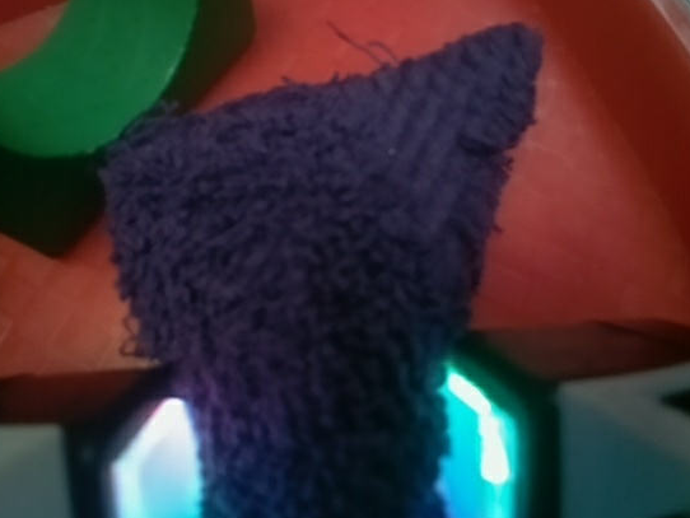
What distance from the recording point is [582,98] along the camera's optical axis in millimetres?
95

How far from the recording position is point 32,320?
0.076 meters

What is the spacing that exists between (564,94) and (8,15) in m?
0.136

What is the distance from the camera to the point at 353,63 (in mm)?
92

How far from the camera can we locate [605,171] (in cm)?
9.1

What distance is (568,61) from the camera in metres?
0.096

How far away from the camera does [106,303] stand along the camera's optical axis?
0.078 meters

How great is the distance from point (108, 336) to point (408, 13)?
0.316 ft

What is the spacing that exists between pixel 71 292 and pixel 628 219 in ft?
0.378

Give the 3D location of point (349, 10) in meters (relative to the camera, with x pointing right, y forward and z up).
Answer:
(0.001, 0.096, 0.058)

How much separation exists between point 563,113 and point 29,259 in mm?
118

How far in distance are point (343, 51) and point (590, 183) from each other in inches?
2.39

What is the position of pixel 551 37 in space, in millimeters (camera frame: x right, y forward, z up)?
(49, 97, 52)

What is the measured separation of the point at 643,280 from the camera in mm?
87

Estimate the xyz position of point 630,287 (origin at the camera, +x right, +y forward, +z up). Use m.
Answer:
(0.058, 0.086, -0.006)

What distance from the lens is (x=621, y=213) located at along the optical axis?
0.294ft

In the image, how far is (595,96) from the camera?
0.095 meters
